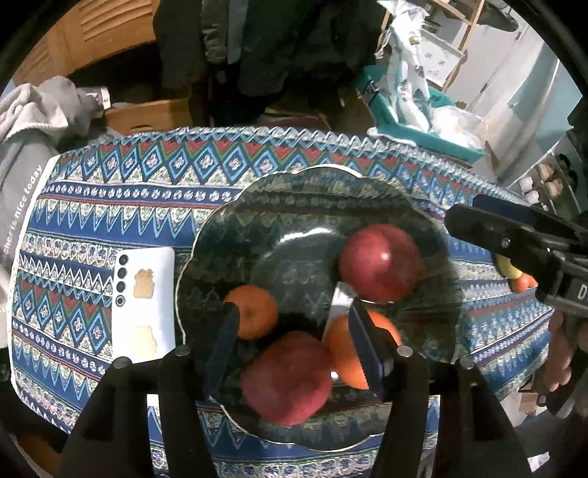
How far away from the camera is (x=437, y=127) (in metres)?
0.420

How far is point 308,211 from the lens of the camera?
241mm

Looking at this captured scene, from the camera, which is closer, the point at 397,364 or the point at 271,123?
the point at 397,364

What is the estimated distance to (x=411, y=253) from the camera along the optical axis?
165mm

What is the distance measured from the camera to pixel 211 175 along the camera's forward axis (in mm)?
238

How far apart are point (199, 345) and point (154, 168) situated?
0.785 feet

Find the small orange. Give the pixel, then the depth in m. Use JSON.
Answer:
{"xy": [253, 312], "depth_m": 0.164}

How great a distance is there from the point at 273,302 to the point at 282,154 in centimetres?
17.6

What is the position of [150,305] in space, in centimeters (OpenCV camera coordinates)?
(-13.8, 5.5, 18.2)

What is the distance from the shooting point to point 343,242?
0.763 feet

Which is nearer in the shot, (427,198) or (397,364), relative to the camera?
(397,364)

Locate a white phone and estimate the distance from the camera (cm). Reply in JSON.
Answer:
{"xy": [143, 305], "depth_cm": 18.0}

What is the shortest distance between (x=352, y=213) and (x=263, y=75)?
1.068 ft

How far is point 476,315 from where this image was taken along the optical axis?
22.8 cm

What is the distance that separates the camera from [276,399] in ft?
0.391

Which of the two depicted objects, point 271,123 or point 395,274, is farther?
point 271,123

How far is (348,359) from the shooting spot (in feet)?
0.461

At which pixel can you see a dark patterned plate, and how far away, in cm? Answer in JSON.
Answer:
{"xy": [312, 174], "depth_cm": 20.0}

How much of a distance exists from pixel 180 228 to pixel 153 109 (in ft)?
1.835

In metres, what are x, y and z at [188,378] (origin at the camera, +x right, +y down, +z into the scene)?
(-0.035, 0.043, 0.060)
